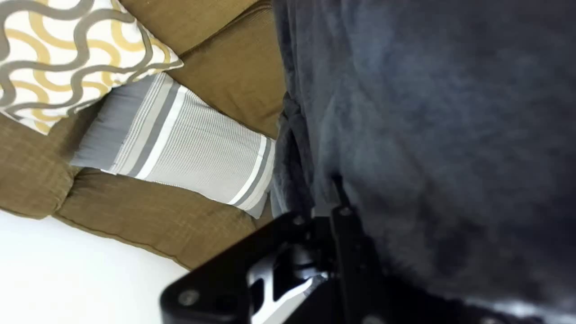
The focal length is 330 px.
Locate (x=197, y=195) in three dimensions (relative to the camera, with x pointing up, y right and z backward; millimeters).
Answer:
(-109, -321, -1135)

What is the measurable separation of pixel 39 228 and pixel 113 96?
51.6 cm

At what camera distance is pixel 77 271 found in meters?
1.085

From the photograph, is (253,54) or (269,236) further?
(253,54)

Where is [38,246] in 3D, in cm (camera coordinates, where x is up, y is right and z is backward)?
(-25.8, -77.7, -102.0)

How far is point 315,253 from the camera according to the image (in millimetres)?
125

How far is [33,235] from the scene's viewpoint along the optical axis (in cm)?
101.3

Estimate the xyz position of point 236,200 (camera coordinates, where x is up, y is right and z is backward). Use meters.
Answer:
(-0.132, -0.192, -1.174)

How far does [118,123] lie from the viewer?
870mm

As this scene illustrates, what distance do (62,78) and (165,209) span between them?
0.515 meters

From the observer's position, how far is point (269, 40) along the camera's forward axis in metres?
0.786

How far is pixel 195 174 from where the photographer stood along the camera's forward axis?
1029mm

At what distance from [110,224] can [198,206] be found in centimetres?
27.4

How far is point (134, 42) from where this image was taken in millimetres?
729

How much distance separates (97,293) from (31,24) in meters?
0.877

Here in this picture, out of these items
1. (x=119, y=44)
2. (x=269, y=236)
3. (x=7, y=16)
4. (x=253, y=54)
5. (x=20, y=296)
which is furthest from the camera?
(x=20, y=296)

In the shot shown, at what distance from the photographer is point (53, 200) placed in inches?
36.43

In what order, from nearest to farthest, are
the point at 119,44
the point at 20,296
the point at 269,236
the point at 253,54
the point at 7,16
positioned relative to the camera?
1. the point at 269,236
2. the point at 7,16
3. the point at 119,44
4. the point at 253,54
5. the point at 20,296

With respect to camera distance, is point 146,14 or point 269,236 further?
point 146,14

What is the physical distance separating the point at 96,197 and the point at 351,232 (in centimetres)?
107.1

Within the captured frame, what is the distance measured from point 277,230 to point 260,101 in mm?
870

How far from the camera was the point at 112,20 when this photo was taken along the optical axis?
2.248 feet
